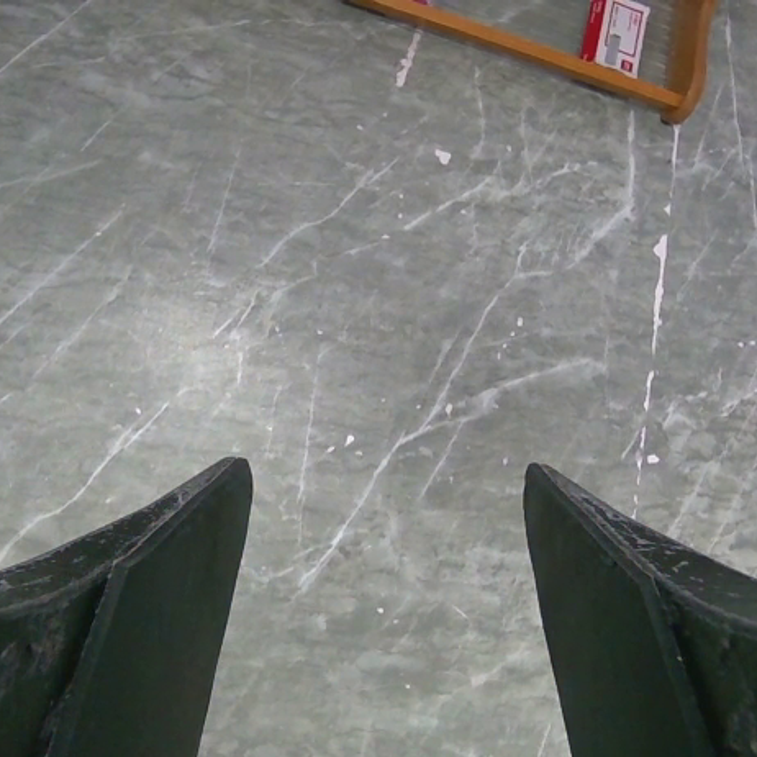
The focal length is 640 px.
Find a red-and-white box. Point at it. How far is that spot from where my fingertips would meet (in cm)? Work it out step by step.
Where the fingertips would meet: pixel (396, 478), depth ≈ 14.9 cm
Red-and-white box: pixel (613, 40), depth ≈ 49.5 cm
Ahead = object depth − fingertip depth = 49.5 − 14.9 = 34.6 cm
Right of the fingertips ≈ 17.2 cm
Down from the fingertips ≈ -29.8 cm
Straight-line distance = √(ahead² + right² + down²) = √(34.6² + 17.2² + (-29.8)²) = 48.8 cm
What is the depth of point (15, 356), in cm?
37.0
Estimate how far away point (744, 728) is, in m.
0.057
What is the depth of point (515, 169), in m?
0.473
